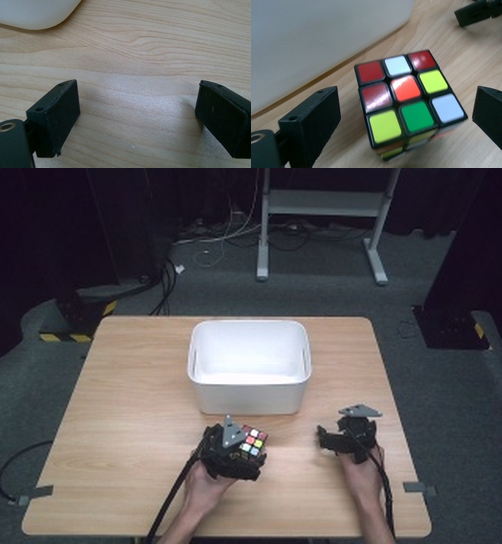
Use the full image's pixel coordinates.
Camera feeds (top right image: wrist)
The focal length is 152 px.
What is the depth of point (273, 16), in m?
0.095
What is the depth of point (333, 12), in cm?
12.1
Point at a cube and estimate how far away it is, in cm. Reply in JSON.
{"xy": [410, 101], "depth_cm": 8.8}
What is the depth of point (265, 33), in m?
0.098
